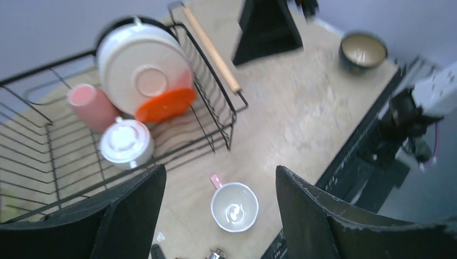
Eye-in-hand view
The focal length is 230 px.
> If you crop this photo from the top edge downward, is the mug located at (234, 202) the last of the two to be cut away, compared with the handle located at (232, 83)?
yes
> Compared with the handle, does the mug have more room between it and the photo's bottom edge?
no
